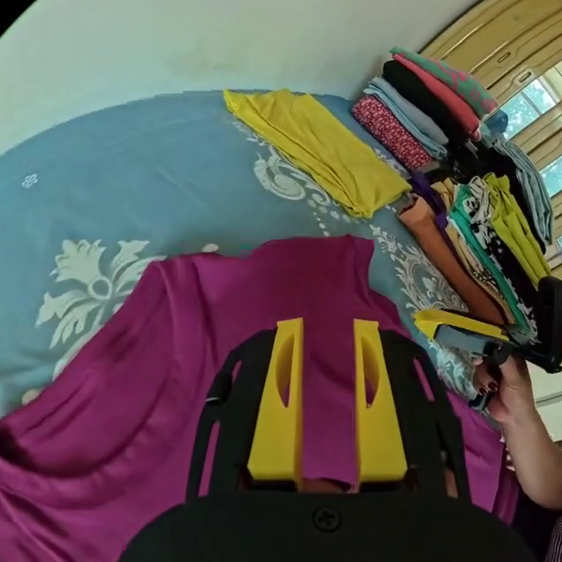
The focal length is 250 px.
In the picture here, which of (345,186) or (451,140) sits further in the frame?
(451,140)

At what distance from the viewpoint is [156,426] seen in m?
0.220

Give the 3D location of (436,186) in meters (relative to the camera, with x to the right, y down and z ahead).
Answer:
(0.547, -0.380, 0.784)

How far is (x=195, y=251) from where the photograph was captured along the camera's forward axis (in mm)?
352

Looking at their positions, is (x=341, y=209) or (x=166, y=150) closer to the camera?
(x=166, y=150)

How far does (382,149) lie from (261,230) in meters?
0.892

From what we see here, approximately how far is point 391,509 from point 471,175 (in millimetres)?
1282

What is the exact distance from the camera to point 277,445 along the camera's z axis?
2.44 inches

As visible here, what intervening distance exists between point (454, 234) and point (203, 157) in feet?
2.079

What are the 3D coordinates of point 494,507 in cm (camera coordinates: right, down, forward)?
(50.3, 53.0, 27.1)

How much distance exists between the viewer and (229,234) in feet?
1.287

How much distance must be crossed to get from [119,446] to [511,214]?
853 millimetres

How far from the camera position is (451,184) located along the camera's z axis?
0.769 meters

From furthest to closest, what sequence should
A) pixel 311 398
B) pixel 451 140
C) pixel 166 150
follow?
pixel 451 140 > pixel 166 150 > pixel 311 398

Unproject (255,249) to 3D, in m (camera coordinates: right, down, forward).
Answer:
(-0.038, -0.047, 0.374)

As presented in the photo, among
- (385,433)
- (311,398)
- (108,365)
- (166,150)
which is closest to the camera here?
(385,433)

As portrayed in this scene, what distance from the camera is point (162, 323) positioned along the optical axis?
278 millimetres

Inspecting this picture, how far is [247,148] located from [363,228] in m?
0.325

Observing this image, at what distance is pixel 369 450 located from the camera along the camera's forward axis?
2.21 inches

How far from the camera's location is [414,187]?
0.835 metres

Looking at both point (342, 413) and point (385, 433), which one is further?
point (342, 413)

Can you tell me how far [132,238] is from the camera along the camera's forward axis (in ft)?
1.065

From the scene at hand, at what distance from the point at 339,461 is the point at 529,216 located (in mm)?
1306
